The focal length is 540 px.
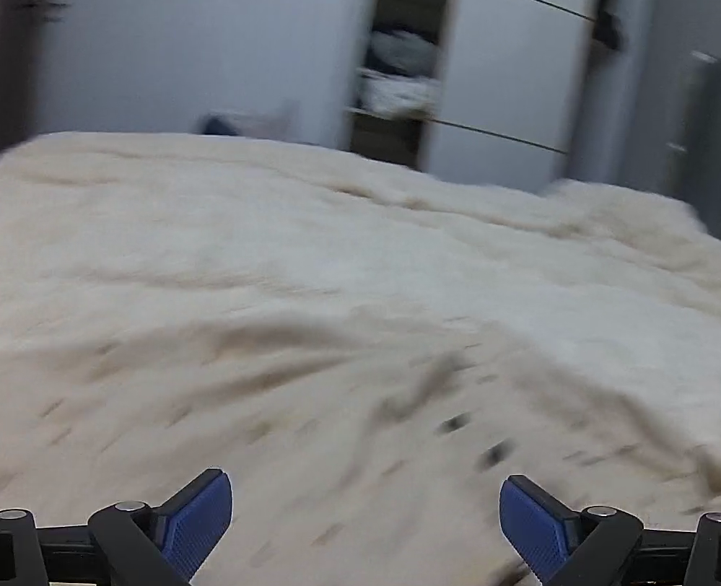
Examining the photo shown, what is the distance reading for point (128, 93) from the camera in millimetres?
2457

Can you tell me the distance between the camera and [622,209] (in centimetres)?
138.2

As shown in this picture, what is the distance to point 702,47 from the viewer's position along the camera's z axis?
1741 millimetres

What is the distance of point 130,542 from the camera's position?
0.079 meters

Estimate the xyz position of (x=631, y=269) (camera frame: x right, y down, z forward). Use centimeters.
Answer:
(57.6, -6.1, 104.5)

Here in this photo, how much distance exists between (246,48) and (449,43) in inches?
38.33

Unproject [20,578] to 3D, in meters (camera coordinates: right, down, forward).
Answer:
(-0.053, 0.042, 0.062)

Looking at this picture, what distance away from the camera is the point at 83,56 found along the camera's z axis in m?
2.383

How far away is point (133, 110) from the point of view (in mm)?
2489

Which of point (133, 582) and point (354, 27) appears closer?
point (133, 582)

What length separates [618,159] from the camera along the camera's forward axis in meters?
2.378

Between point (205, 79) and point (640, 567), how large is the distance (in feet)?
9.022

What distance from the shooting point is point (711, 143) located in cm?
158.5

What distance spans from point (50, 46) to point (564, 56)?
2604 millimetres

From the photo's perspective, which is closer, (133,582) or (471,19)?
(133,582)

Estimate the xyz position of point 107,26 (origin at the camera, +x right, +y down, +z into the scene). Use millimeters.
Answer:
(-1311, -1424, 2340)

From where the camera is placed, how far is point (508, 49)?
85.71 inches

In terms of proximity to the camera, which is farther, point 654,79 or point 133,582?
point 654,79

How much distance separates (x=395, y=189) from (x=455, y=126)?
47.04 inches

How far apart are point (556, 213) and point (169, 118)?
1.971 meters

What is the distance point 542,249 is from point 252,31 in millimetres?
2028
